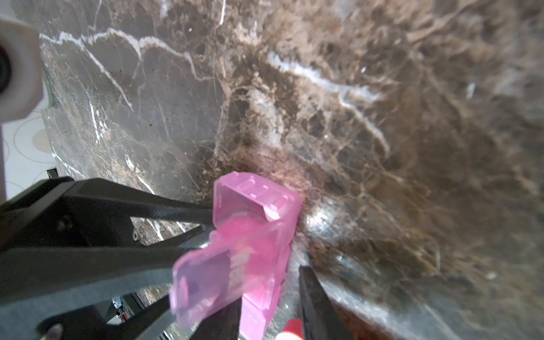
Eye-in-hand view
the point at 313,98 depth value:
77 millimeters
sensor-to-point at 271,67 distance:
83 millimeters
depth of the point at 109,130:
191 millimeters
